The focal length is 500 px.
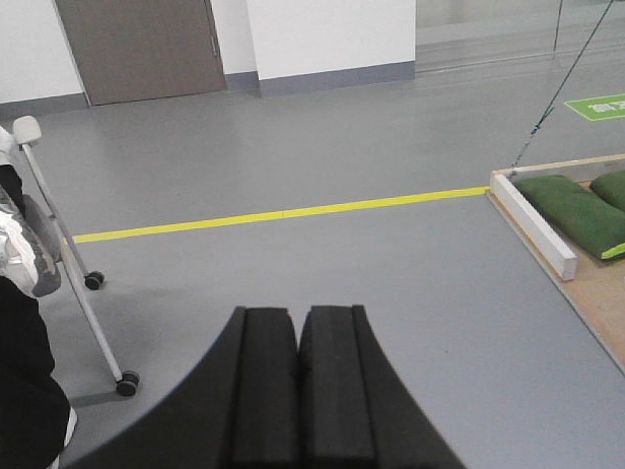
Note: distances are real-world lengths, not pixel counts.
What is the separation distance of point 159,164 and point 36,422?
5.433 feet

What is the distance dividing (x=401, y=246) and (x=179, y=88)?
235.0cm

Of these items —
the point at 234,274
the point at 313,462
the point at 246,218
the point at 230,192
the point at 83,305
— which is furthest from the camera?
the point at 230,192

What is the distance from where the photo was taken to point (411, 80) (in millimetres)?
3122

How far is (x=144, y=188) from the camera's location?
7.538 ft

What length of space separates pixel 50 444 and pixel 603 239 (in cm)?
148.5

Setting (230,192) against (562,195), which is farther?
(230,192)

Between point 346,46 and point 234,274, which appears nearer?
point 234,274

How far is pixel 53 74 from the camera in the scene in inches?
129.66

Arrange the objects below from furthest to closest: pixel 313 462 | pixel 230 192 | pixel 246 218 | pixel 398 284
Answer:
pixel 230 192
pixel 246 218
pixel 398 284
pixel 313 462

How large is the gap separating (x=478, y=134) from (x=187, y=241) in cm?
142.3

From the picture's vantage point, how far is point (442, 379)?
1225mm

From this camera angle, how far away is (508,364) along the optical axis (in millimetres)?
1238

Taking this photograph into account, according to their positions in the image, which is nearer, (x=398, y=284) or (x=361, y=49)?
(x=398, y=284)

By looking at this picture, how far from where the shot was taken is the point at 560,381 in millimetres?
1185

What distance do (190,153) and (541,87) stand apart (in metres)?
1.92

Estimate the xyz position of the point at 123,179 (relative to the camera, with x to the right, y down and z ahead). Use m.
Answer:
(-0.917, -0.269, 2.411)

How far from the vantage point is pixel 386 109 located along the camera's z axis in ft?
9.08

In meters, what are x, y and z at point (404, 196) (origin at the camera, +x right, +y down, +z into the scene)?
(0.358, -0.149, 1.961)

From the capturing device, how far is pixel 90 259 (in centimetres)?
184.9

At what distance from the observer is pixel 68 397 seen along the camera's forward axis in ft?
4.31

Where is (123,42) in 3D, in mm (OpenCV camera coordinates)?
(-1230, -1252, 3209)

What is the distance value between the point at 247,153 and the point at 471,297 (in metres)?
1.43
